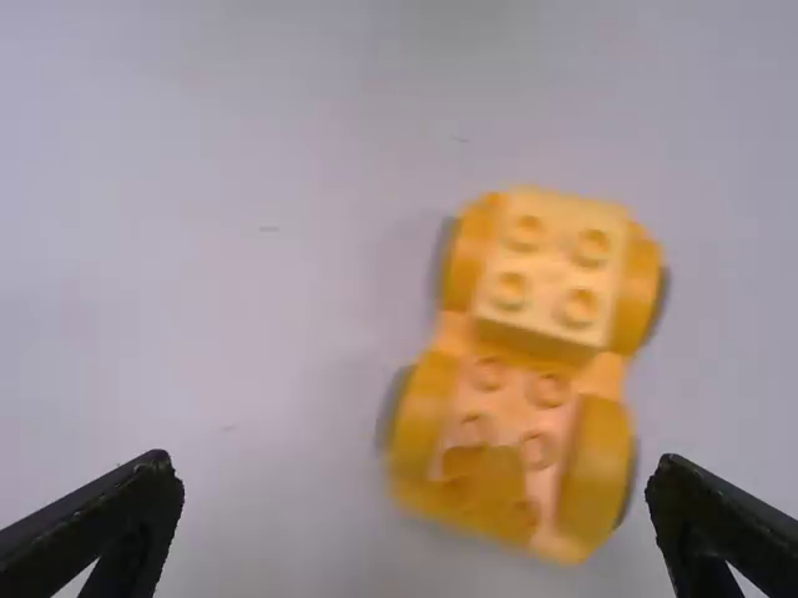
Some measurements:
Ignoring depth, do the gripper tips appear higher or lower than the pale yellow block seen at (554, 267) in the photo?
lower
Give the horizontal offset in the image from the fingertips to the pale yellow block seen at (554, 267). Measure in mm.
right: 35 millimetres
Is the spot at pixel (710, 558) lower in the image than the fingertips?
yes
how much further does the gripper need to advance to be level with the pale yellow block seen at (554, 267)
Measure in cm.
about 4.3 centimetres
